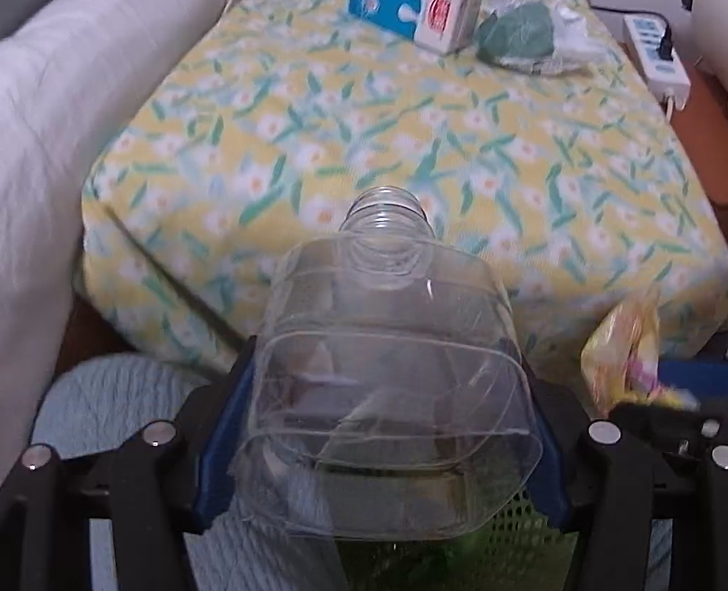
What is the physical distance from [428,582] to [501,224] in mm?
499

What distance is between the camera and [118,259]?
222mm

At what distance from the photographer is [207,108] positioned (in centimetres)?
23.4

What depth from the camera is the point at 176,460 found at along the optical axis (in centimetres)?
7.4

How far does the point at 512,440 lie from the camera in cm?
8.5

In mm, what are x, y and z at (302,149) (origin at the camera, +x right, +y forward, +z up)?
(-33, 220, 76)

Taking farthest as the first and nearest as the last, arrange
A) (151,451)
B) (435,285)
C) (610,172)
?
1. (610,172)
2. (435,285)
3. (151,451)

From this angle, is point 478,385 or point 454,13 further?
point 454,13

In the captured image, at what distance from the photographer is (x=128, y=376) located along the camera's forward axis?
192 mm

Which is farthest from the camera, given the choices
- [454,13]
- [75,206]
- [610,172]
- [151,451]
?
[454,13]

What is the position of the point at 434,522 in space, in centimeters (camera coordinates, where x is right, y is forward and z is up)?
(1.9, 11.3, -6.6)

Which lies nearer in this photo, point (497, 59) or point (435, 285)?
point (435, 285)

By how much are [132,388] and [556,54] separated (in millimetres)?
351

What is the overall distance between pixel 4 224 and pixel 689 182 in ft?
1.371

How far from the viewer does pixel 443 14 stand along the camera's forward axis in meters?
0.267

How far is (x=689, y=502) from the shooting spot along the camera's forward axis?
62 mm

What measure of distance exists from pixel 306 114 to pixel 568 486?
230mm

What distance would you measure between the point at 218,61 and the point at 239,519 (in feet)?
0.925

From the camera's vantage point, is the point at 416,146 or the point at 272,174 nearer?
the point at 272,174

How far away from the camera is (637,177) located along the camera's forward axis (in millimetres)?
236

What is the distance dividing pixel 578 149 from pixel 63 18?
37.7 cm

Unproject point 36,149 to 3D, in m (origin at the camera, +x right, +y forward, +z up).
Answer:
(-0.180, 0.180, 0.073)

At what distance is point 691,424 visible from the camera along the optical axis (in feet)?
0.411
